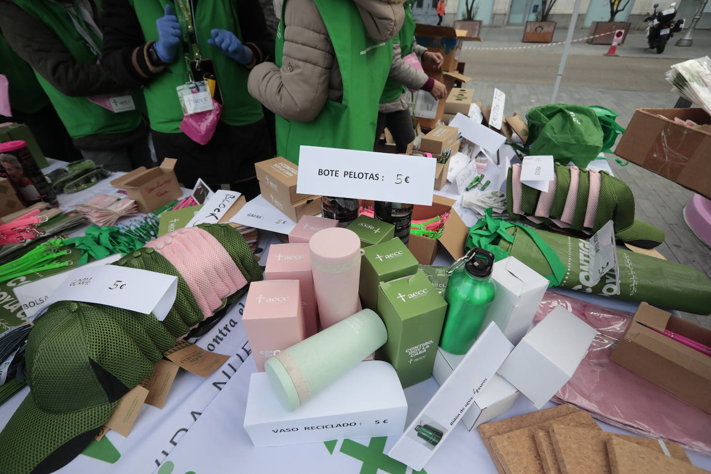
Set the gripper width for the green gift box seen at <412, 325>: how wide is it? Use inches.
3.2 inches
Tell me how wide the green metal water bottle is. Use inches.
2.4 inches
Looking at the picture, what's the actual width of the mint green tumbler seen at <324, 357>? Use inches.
2.5 inches
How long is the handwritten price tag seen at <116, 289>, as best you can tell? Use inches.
8.9 inches
